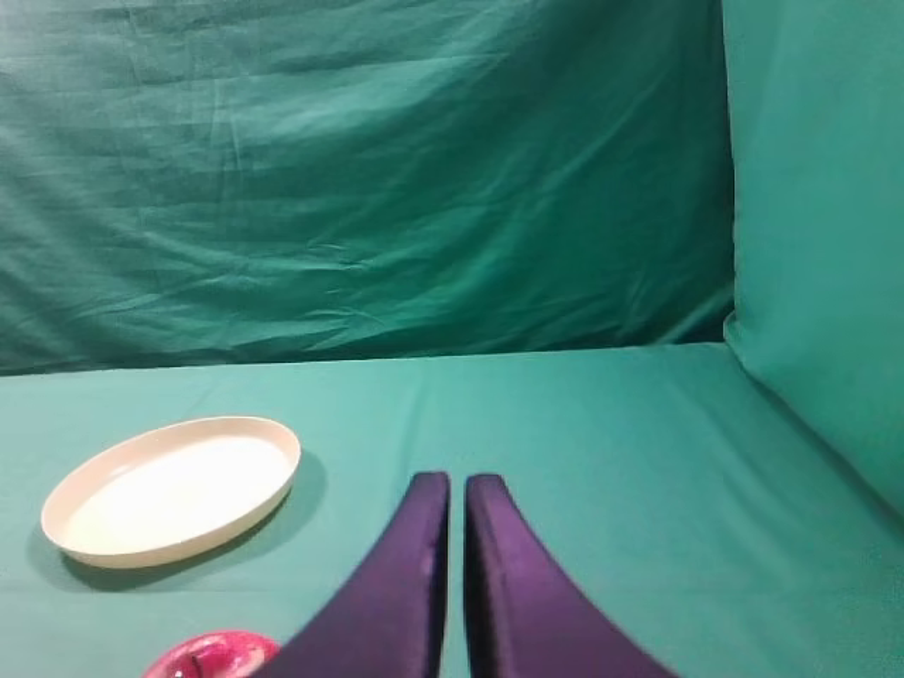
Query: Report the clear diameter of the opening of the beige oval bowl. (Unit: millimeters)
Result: 174mm
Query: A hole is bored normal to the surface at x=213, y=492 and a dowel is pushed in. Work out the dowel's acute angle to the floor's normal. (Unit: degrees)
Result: 2 degrees
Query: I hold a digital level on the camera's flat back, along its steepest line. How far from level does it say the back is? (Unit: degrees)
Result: 68 degrees
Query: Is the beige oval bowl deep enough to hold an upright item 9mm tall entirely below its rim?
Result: yep
